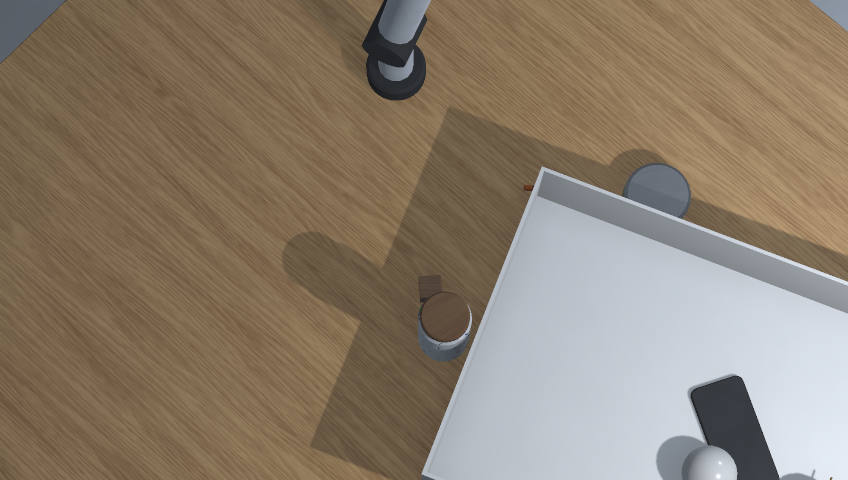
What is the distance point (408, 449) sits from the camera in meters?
1.94

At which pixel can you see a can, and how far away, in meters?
(659, 189), 1.986 meters

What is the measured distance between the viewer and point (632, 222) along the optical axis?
1.97 meters

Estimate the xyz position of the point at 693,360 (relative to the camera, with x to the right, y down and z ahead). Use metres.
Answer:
(0.339, 0.152, 1.968)

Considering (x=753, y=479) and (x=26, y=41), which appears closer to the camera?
(x=753, y=479)

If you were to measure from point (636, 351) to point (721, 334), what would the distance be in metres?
0.11

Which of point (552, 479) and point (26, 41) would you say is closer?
point (552, 479)

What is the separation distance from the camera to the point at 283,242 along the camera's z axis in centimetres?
200.5

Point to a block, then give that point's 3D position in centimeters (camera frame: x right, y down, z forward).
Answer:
(429, 286), at (0.7, 5.8, 196.3)

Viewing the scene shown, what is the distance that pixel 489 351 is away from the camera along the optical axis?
197.0cm

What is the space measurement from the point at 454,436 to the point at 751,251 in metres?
0.43

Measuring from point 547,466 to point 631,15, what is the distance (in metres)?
0.61

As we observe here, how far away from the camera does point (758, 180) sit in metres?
2.02

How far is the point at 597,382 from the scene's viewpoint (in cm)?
196.1

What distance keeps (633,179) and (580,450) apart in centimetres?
34.9

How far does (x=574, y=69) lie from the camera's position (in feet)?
6.76

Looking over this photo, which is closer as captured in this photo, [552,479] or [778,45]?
[552,479]

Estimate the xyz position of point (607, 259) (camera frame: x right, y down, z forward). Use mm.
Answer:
(234, 25, 1997)

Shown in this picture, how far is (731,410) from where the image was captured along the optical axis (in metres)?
1.95
